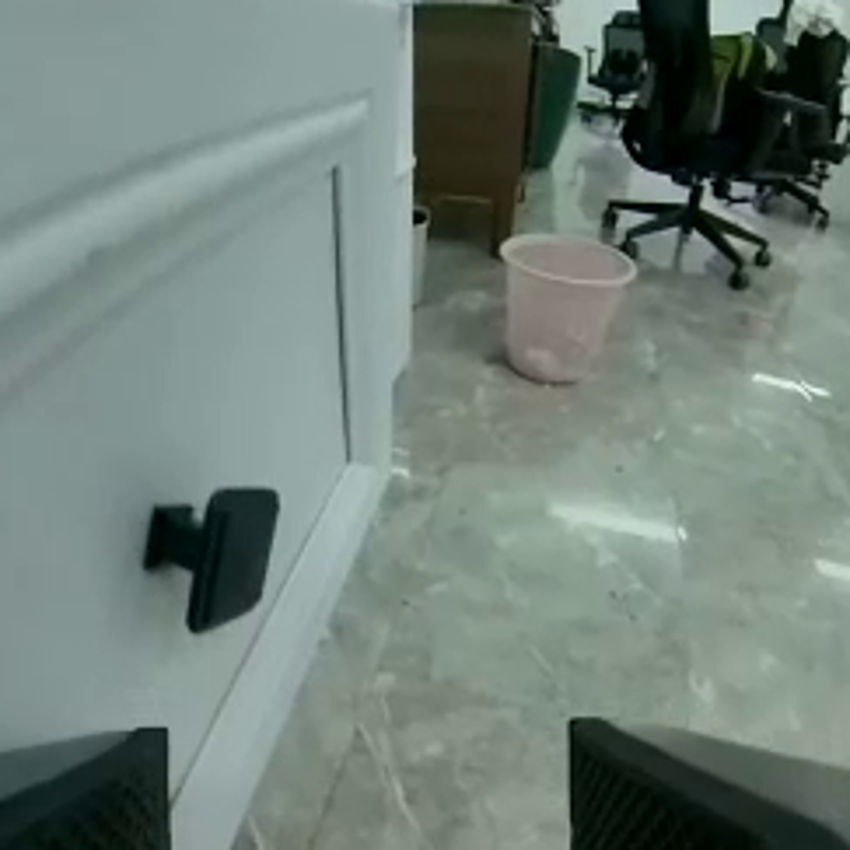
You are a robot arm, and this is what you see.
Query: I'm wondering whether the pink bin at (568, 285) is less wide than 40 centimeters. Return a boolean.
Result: true
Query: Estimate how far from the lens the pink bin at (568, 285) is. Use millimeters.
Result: 926
